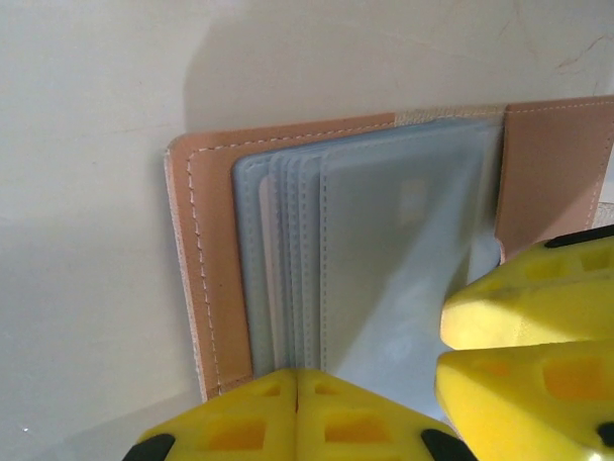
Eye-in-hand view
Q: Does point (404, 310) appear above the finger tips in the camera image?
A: Yes.
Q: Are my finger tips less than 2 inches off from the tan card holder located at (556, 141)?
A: No.
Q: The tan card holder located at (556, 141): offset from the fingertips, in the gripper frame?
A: Right 3.4 inches, up 1.8 inches, forward 2.5 inches.
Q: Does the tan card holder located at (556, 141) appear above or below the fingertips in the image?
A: Above.
